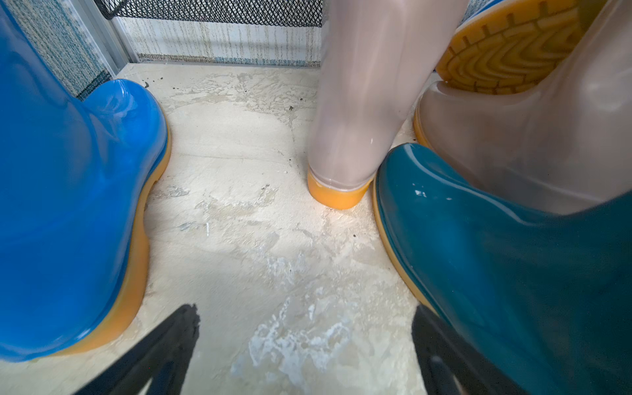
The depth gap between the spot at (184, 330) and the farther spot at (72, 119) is 43 mm.
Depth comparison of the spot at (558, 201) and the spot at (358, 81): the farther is the spot at (558, 201).
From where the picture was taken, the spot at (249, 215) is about 198 mm away.
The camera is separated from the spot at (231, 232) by 188 mm.
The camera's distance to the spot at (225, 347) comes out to 143 mm.
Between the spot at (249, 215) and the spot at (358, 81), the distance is 136 mm.
